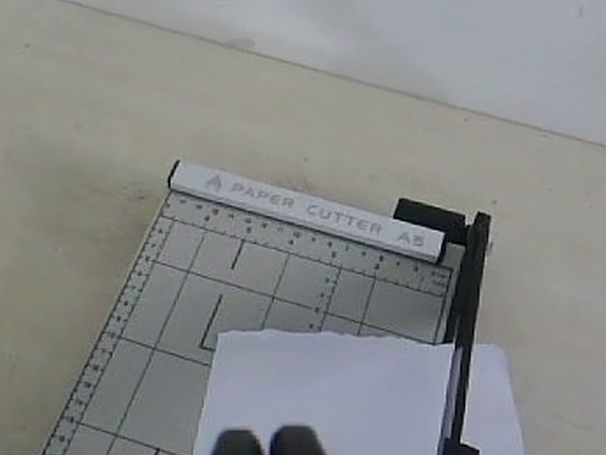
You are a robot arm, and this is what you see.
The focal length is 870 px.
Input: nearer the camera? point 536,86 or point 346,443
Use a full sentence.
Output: Of the two, point 536,86 and point 346,443, the one nearest the camera is point 346,443.
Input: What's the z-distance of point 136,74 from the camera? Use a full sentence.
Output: The camera is separated from point 136,74 by 616 millimeters.
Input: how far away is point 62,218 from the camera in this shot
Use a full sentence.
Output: The distance between the lens and point 62,218 is 544 millimeters.
